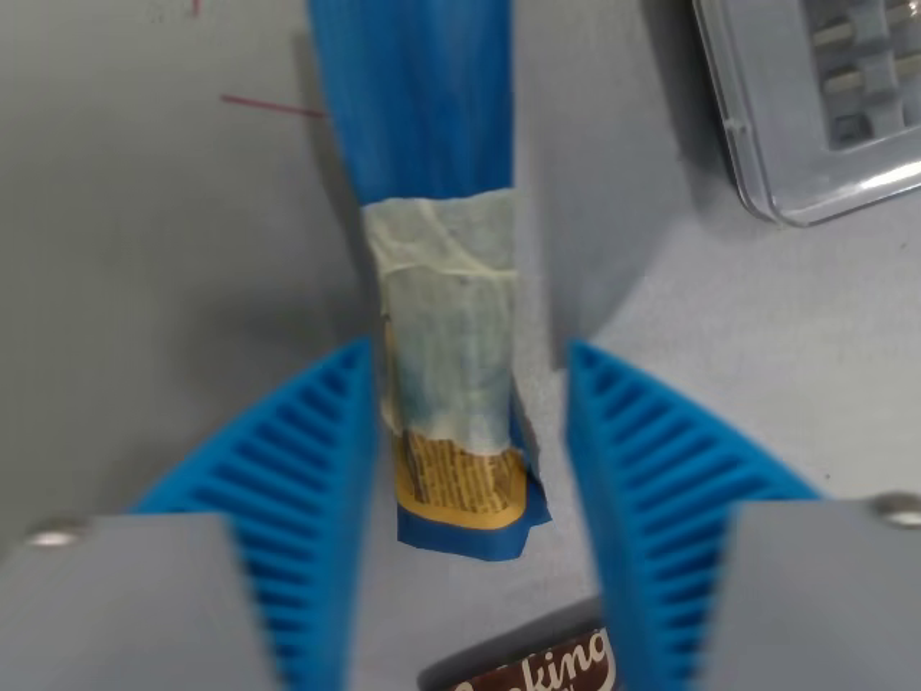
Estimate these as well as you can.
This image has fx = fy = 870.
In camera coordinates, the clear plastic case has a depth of 17.6 cm.
